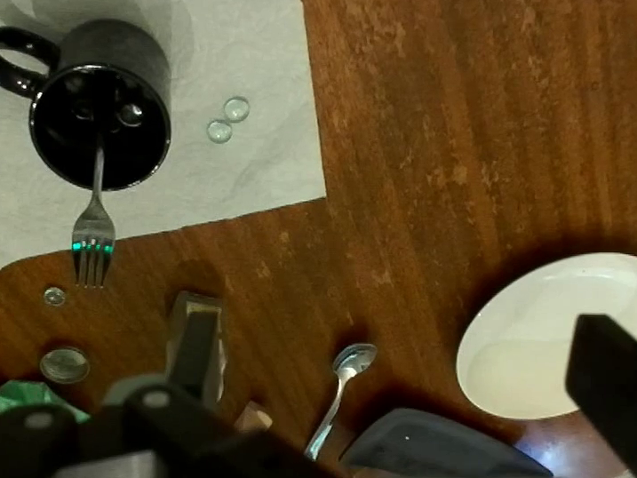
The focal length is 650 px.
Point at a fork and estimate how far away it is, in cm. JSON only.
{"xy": [92, 233], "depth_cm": 39.0}
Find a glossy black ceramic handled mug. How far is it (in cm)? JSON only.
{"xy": [100, 92], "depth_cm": 42.3}
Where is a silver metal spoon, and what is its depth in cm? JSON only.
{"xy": [357, 354], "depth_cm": 62.9}
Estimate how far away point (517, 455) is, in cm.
74.9
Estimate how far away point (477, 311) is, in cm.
64.2
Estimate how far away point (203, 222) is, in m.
0.54
